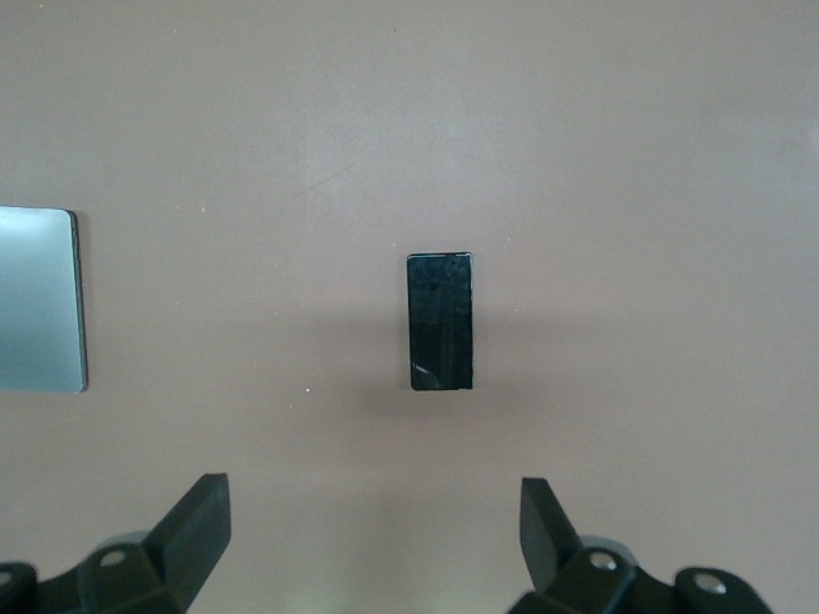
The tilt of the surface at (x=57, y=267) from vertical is 88 degrees.
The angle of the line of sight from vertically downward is 10 degrees.
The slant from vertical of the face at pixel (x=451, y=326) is 89 degrees.
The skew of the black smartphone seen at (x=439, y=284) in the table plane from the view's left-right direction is 89 degrees.
